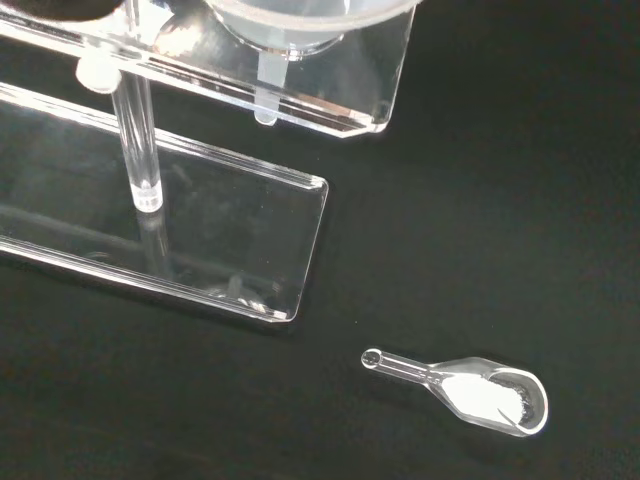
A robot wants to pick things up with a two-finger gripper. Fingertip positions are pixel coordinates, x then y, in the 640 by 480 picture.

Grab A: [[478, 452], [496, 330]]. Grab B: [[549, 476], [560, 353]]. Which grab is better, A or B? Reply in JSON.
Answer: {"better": "A", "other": "misses"}

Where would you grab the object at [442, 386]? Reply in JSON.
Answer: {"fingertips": [[478, 426], [490, 348]]}

